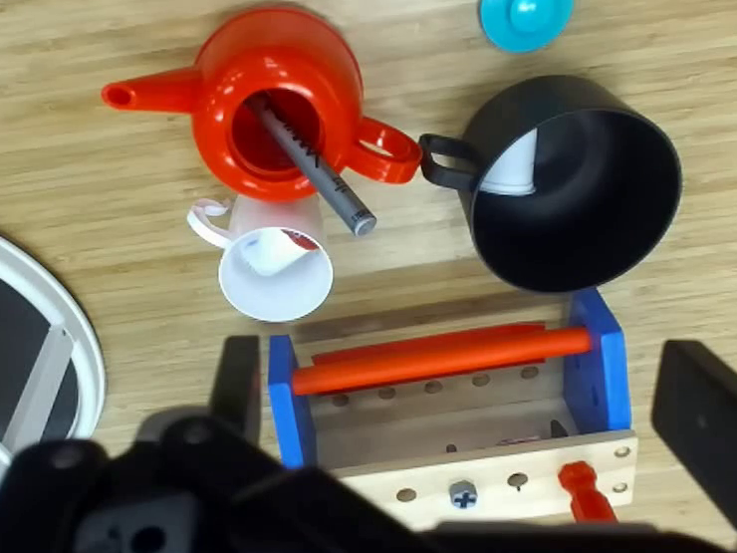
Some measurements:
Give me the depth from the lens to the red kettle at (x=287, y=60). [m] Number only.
0.396
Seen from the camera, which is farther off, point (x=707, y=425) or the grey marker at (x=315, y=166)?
grey marker at (x=315, y=166)
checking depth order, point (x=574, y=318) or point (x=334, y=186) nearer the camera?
point (x=334, y=186)
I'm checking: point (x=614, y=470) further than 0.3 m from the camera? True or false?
true
